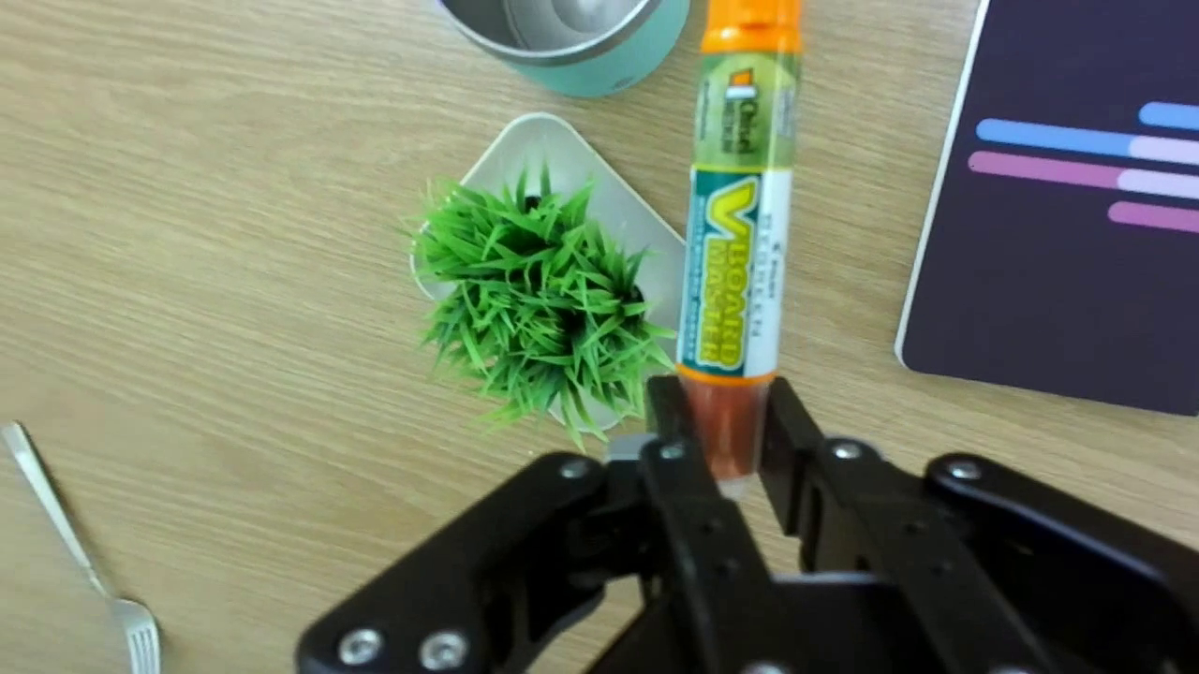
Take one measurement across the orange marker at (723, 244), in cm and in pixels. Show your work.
Actual size ≈ 2.1 cm
Endpoints: (686, 242), (784, 249)
Size in pixels = √((784 − 686)² + (249 − 242)²) = 98 px
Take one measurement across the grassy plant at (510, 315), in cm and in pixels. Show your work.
Actual size ≈ 9.0 cm
Endpoints: (428, 329), (641, 293)
Size in pixels = √((641 − 428)² + (329 − 293)²) = 216 px
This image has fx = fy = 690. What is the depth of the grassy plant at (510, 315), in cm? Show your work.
Distance = focal length × actual size ÷ size in pixels = 690 × 9.0 ÷ 216 = 28.8 cm
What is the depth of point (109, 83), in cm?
37.3
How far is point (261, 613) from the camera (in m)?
0.454
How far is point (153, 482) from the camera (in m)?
0.442
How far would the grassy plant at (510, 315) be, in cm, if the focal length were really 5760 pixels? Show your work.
Distance = focal length × actual size ÷ size in pixels = 5760 × 9.0 ÷ 216 = 240.0 cm
